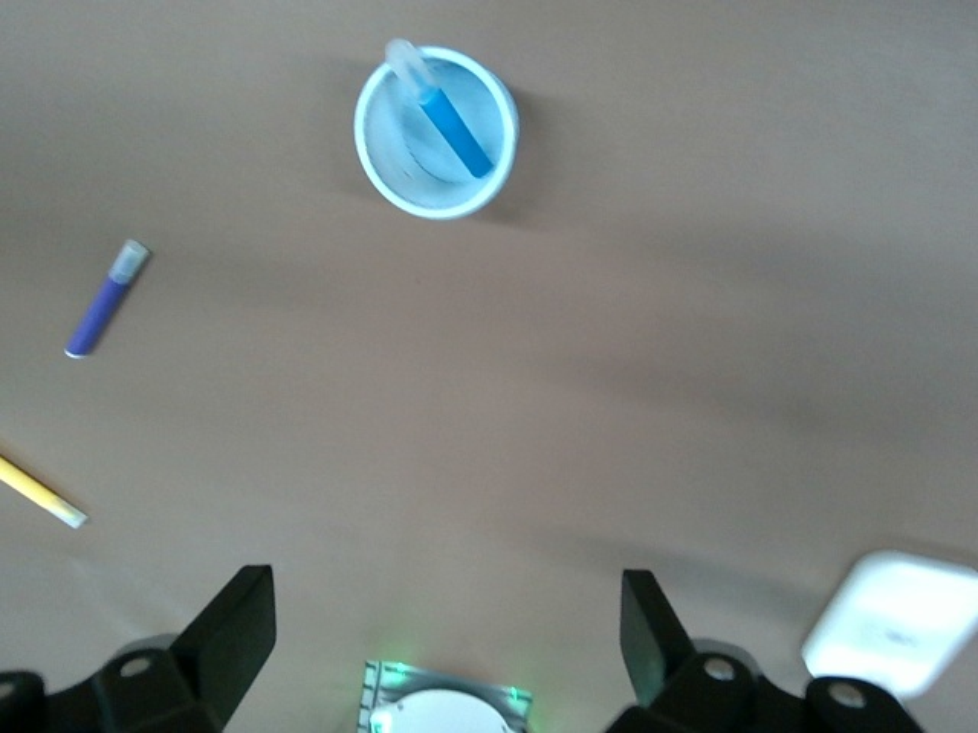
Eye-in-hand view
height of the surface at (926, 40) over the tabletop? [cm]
about 0.0 centimeters
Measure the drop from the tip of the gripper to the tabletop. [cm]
about 32.6 centimeters
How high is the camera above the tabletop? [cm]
about 44.5 centimeters
